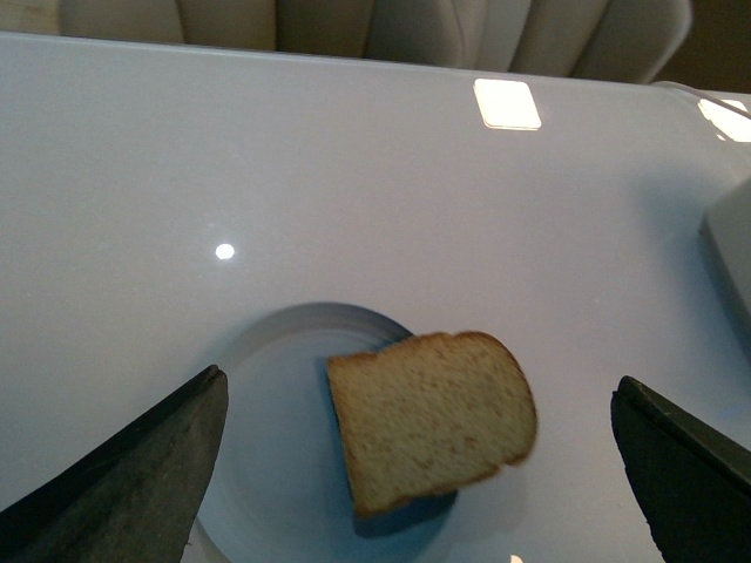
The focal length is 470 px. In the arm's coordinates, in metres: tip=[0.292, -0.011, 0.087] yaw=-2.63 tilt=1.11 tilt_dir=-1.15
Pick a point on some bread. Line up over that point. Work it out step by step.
Bread: pixel (428, 416)
Spot straight below the gripper: (306, 524)
Offset right in the picture ≈ 0.076 m
Offset up in the picture ≈ 0.065 m
Picture right, in the arm's axes = (cos(yaw), sin(yaw)) = (cos(-2.63), sin(-2.63)) = (-0.872, -0.490)
Picture up, in the arm's axes = (-sin(yaw), cos(yaw)) = (0.490, -0.872)
Move = offset right × picture right + offset up × picture up = 0.076 × (-0.872, -0.490) + 0.065 × (0.490, -0.872) = (-0.034, -0.094) m
New position = tip + move = (0.292, -0.011) + (-0.034, -0.094) = (0.258, -0.105) m
Length of the move = √((-0.034)² + (-0.094)²) = 0.100 m
Already lined up (within 0.02 m)? 0.100 ≥ 0.02, so no
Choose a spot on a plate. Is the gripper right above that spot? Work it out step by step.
Plate: pixel (264, 469)
Spot straight below the gripper: (306, 524)
Offset right in the picture ≈ -0.032 m
Offset up in the picture ≈ 0.033 m
Picture right, in the arm's axes = (cos(yaw), sin(yaw)) = (cos(-2.63), sin(-2.63)) = (-0.872, -0.490)
Picture up, in the arm's axes = (-sin(yaw), cos(yaw)) = (0.490, -0.872)
Move = offset right × picture right + offset up × picture up = -0.032 × (-0.872, -0.490) + 0.033 × (0.490, -0.872) = (0.044, -0.013) m
New position = tip + move = (0.292, -0.011) + (0.044, -0.013) = (0.336, -0.024) m
Length of the move = √(0.044² + (-0.013)²) = 0.046 m
Lined up (within 0.02 m)? 0.046 ≥ 0.02, so no
